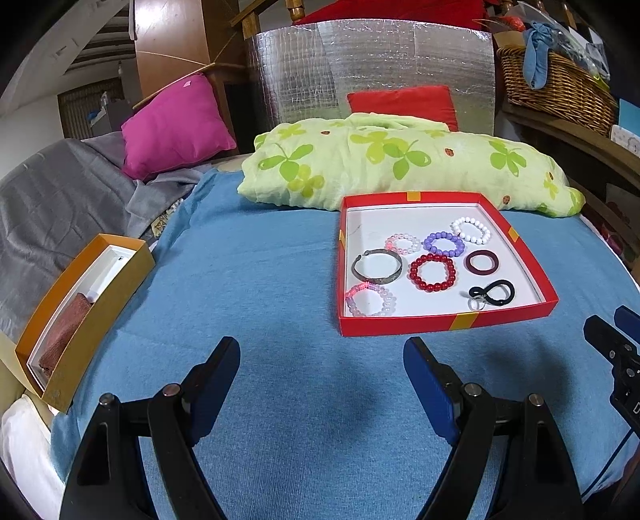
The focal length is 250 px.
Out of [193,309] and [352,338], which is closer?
[352,338]

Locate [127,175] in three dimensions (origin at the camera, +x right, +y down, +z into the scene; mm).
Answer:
(-588, -303, 533)

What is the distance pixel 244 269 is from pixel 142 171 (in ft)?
1.87

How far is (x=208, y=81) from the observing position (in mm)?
606

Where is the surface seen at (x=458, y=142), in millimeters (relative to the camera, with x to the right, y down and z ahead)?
(272, -259, 373)

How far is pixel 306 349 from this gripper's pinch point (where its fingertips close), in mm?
116

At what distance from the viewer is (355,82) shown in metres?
0.75

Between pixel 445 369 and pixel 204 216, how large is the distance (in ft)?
1.87

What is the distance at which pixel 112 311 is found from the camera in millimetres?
310

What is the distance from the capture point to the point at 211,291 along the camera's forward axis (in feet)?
1.07

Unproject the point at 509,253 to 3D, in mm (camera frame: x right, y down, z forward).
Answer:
(282, -32, 284)

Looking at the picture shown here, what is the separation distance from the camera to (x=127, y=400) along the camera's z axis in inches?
7.97

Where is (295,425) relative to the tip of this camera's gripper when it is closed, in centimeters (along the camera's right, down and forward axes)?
(-2.0, 9.5, 5.1)

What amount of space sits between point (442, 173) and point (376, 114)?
0.53 meters

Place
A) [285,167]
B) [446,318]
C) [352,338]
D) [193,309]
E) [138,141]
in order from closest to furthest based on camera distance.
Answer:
[446,318] < [352,338] < [193,309] < [285,167] < [138,141]

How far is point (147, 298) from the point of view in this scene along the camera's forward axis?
1.119ft

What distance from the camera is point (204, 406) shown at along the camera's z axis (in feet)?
0.23

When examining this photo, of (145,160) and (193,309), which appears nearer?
(193,309)

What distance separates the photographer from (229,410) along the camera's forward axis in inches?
7.74

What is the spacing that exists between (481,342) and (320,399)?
170mm

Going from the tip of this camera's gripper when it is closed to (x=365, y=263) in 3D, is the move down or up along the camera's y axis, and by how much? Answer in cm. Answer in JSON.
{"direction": "up", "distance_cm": 4.9}

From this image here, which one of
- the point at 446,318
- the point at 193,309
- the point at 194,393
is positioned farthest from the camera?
the point at 193,309

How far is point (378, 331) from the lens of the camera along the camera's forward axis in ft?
0.76

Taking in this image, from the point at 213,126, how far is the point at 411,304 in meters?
0.75

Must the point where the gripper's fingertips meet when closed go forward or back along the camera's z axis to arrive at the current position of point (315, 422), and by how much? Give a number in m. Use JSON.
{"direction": "forward", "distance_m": 0.051}

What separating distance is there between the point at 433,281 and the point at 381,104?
0.81m

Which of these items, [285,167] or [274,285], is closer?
[274,285]
